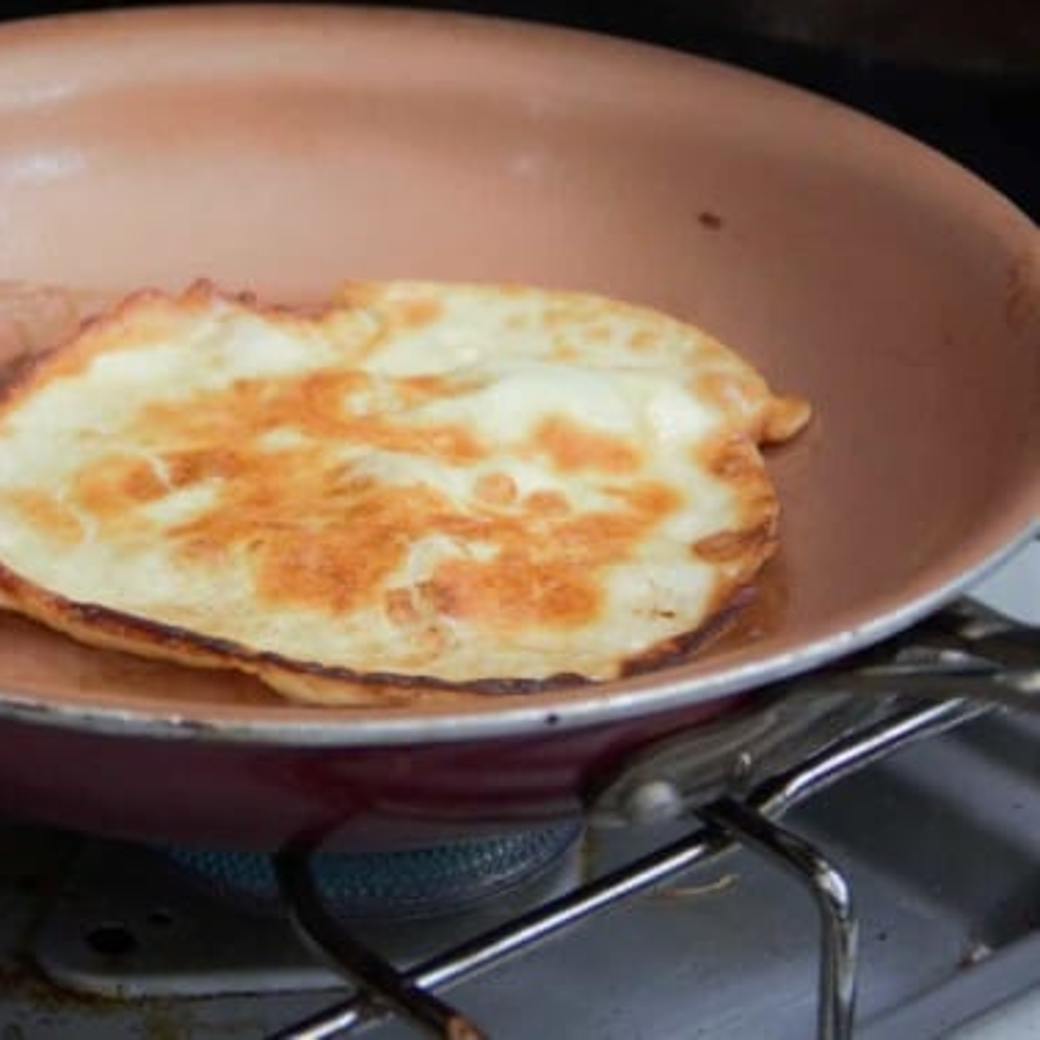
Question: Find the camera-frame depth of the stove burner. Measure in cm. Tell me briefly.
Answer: The stove burner sits 70.3 cm from the camera.

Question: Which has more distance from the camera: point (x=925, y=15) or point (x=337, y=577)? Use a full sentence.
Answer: Of the two, point (x=337, y=577) and point (x=925, y=15), the farther is point (x=925, y=15).

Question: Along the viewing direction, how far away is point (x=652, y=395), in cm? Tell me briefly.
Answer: In camera coordinates, point (x=652, y=395) has a depth of 75.1 cm.

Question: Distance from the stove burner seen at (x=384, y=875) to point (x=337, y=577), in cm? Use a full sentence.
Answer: The Euclidean distance from point (x=337, y=577) to the stove burner seen at (x=384, y=875) measures 6.3 cm.

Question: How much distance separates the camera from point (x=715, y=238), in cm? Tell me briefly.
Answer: Point (x=715, y=238) has a depth from the camera of 81.1 cm.

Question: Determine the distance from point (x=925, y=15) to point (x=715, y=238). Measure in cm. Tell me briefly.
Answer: The straight-line distance between point (x=925, y=15) and point (x=715, y=238) is 7.2 cm.

